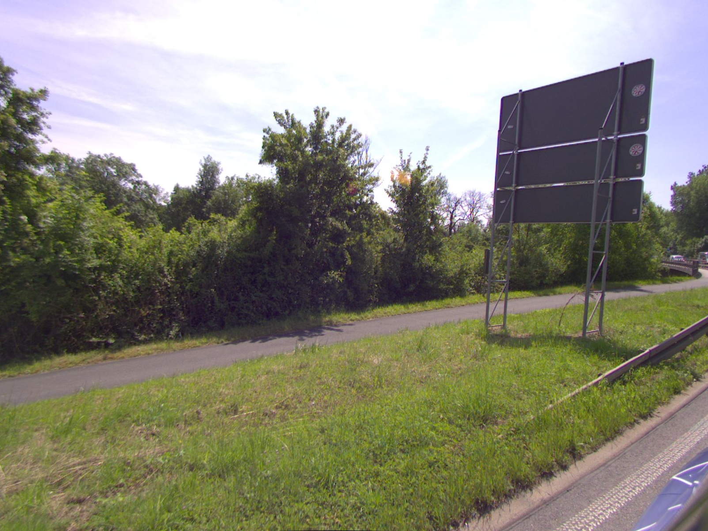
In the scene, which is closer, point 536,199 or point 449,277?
point 536,199

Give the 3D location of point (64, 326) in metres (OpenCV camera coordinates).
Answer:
(-6.56, 1.33, 9.67)

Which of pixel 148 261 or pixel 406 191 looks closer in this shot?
pixel 148 261

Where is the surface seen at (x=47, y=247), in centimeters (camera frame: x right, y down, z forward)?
(-719, -40, 997)

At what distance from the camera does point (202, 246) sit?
11.8m

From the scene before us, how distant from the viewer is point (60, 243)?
34.8ft

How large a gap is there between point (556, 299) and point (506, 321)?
8279 millimetres

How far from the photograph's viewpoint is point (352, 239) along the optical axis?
16570mm

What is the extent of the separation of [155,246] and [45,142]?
4.50 meters

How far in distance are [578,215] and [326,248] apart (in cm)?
777

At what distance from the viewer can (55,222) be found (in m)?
9.91

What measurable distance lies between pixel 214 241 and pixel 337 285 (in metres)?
4.11

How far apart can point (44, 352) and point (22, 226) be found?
287cm

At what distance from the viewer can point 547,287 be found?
22.0 metres

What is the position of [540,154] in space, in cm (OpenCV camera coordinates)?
(402, -231, 967)

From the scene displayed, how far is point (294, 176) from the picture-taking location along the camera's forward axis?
13.4 meters

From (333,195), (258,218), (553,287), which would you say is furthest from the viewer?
(553,287)

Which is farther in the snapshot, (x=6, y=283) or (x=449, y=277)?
(x=449, y=277)

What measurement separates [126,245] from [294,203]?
486 cm

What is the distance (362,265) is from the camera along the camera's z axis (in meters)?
14.7

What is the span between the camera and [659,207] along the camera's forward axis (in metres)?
27.9

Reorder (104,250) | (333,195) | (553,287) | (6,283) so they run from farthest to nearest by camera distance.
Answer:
(553,287)
(333,195)
(104,250)
(6,283)

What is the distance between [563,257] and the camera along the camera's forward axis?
23049 millimetres
